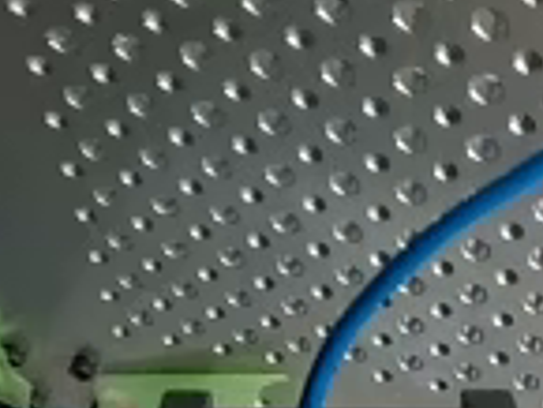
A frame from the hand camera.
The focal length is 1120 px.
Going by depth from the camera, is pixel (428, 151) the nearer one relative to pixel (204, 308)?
Yes.
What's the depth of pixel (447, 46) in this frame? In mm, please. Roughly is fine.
Its depth is about 297mm.
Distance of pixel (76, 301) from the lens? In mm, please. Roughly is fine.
The camera is 417mm from pixel (76, 301).
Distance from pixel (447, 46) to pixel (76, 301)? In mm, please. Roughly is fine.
About 185mm apart.
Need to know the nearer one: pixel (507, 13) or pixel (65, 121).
Pixel (507, 13) is nearer the lens.
